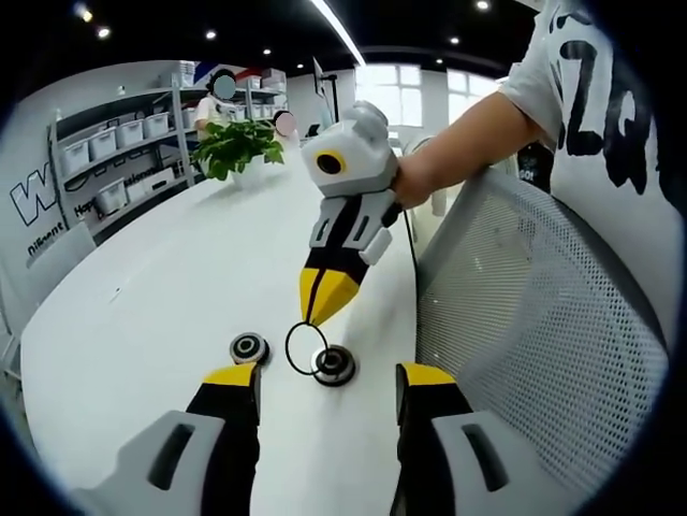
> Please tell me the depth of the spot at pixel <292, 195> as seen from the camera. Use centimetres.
Maybe 68.7 centimetres.
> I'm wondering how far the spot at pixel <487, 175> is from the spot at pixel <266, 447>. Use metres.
It comes to 0.390 metres.
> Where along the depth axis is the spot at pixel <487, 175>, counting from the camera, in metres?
0.235 metres.
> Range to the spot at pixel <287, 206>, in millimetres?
The camera is 602 millimetres from the spot at pixel <287, 206>.
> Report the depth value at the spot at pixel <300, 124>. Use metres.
About 4.455 metres from the camera.
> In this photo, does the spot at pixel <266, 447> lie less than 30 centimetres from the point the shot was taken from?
yes
